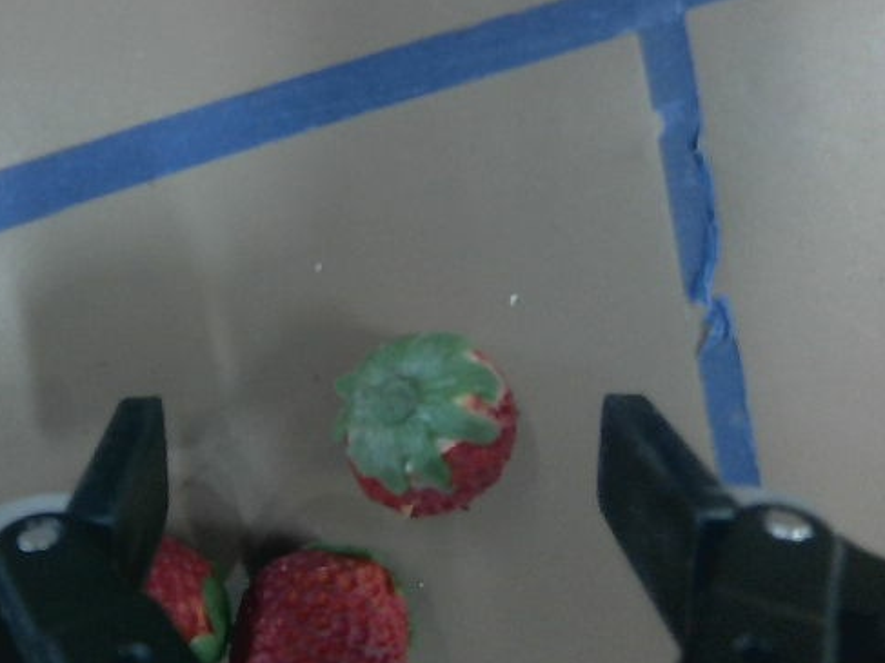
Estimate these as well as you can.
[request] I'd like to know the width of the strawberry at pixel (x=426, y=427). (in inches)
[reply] 1.2 inches
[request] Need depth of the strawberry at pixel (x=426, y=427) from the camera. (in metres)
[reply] 0.141 metres
